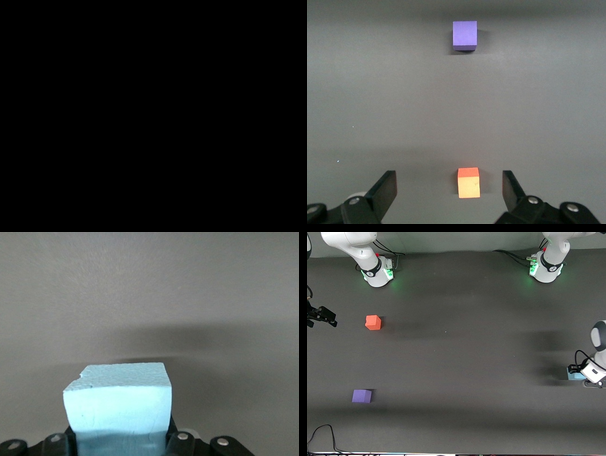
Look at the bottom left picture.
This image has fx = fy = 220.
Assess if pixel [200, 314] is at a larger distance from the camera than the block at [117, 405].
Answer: yes
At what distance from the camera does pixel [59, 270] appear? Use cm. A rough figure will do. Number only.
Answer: 20
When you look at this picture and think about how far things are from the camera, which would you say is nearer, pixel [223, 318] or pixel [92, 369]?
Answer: pixel [92, 369]
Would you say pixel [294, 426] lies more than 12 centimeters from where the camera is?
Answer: yes
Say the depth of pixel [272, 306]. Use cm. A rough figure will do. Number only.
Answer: 22
